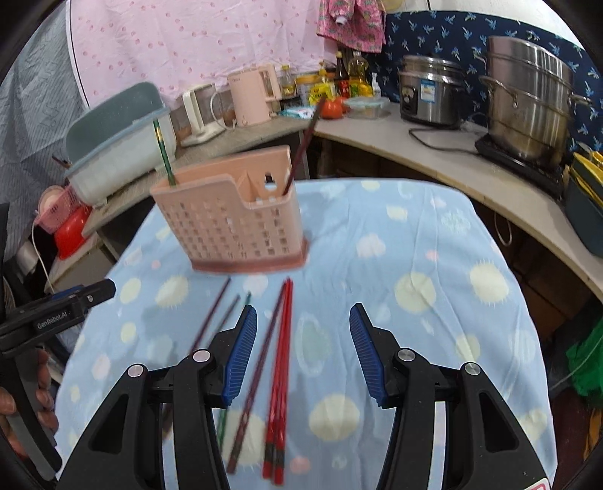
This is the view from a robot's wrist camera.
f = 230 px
the green chopstick located at (163, 151) observed depth (centimetres): 27.8
the pink holder located at (234, 222) observed depth (centimetres): 26.7
the spot at (443, 280) observed depth (centimetres): 25.2
the spot at (271, 72) observed depth (centimetres): 65.1
the red chopsticks located at (280, 385) observed depth (centimetres): 20.9
the spot at (377, 165) observed depth (centimetres): 71.0
the spot at (455, 233) depth value (centimetres): 29.6
